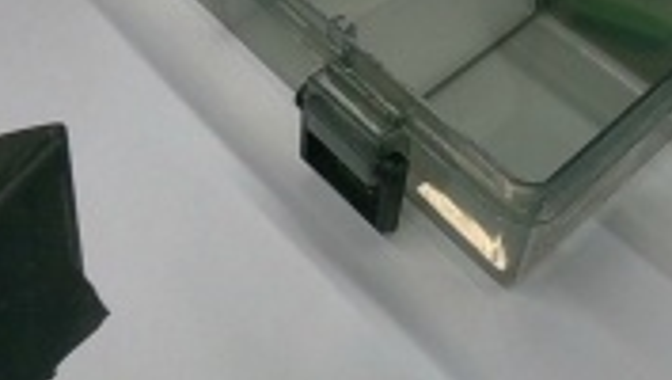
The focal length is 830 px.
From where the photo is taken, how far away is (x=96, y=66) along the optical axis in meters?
0.21

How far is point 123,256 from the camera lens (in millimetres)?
179

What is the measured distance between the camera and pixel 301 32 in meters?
0.16

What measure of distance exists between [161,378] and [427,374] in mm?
51

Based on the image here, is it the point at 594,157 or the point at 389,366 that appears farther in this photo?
the point at 389,366

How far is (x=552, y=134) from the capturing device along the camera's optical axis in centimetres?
18.7

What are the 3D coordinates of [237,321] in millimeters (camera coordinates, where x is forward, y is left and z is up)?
(170, 19, -26)

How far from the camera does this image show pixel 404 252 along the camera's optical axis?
17.5 centimetres

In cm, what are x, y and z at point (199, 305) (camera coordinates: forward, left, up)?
(17.2, 2.7, -2.3)

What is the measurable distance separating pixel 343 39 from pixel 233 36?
0.06 meters

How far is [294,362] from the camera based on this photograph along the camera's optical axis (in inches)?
6.48

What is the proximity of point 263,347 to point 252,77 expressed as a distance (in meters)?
0.07

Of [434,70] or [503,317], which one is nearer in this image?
[503,317]

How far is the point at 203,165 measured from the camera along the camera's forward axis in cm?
18.9

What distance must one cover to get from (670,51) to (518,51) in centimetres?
3.7

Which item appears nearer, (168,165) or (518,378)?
(518,378)

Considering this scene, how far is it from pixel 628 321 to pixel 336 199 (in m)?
0.07

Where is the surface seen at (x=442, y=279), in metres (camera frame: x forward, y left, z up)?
(0.171, -0.022, -0.018)

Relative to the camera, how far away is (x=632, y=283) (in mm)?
168

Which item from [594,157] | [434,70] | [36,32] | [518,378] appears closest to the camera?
[594,157]

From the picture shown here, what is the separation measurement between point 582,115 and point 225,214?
8.4 centimetres

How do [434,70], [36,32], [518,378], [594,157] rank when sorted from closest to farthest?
1. [594,157]
2. [518,378]
3. [434,70]
4. [36,32]

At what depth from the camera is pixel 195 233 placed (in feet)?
0.59
